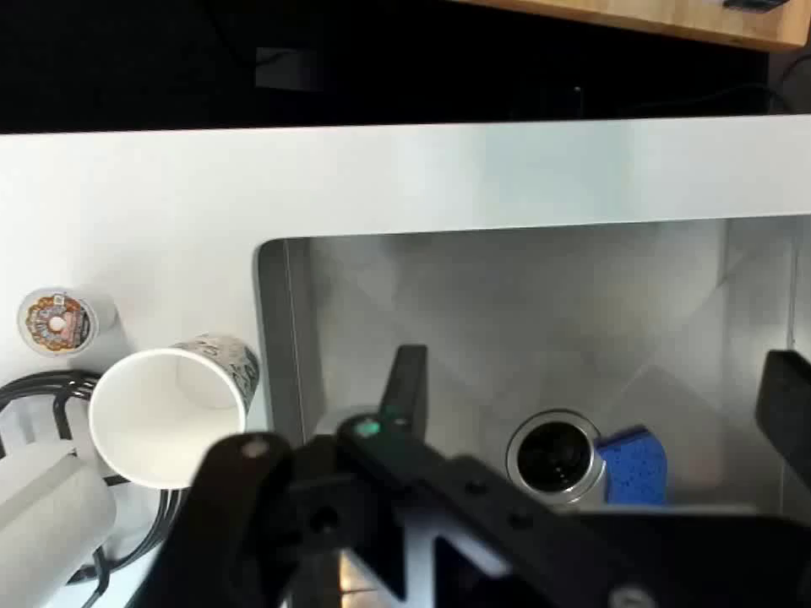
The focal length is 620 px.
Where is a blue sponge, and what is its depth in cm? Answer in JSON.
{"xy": [631, 450], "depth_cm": 71.2}
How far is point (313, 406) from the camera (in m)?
0.668
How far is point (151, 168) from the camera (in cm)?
44.7
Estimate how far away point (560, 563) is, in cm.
7.4
